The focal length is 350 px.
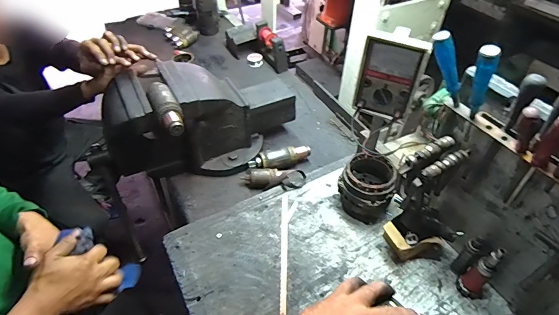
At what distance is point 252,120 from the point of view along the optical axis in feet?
3.249

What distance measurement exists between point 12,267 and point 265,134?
2.330 ft

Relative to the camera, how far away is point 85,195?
4.841 ft

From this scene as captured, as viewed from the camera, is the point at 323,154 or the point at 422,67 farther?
the point at 323,154

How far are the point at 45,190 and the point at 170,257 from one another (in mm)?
868

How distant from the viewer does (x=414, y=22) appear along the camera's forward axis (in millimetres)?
1153

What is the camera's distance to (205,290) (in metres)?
0.741

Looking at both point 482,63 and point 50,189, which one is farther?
point 50,189

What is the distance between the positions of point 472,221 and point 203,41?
1271 mm

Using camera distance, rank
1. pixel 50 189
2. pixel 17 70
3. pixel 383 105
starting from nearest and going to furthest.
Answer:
1. pixel 383 105
2. pixel 17 70
3. pixel 50 189

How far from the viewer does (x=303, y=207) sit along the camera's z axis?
2.945 ft

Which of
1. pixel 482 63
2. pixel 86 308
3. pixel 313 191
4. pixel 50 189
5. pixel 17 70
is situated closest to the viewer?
pixel 482 63

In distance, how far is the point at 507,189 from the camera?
634mm

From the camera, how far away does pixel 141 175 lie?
1998 mm

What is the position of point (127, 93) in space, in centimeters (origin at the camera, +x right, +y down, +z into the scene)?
(-35.4, -14.9, 82.0)

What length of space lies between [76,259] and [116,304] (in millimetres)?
1140

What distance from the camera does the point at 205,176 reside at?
100.6cm

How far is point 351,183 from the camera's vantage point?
0.821m

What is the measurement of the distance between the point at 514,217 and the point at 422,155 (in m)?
0.193

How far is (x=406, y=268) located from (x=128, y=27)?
152.2 cm

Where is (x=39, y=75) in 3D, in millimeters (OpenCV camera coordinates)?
(-759, -259, 1114)

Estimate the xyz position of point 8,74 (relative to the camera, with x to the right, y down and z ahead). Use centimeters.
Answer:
(-81.0, -24.8, 105.2)
